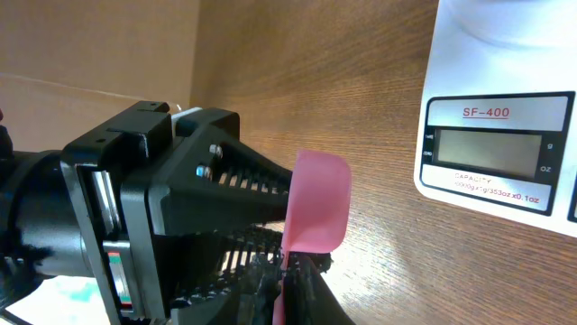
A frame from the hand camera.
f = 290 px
### Printed on a clear overhead transparency and flipped over, which side of the pink scoop near (x=319, y=193) would the grey display near (x=503, y=153) show up on, left or right?
Left.

### If x increases rightward in the image, is the image x of the grey display near (x=503, y=153) minus the image x of the pink scoop near (x=319, y=193) negative or positive?
Positive.

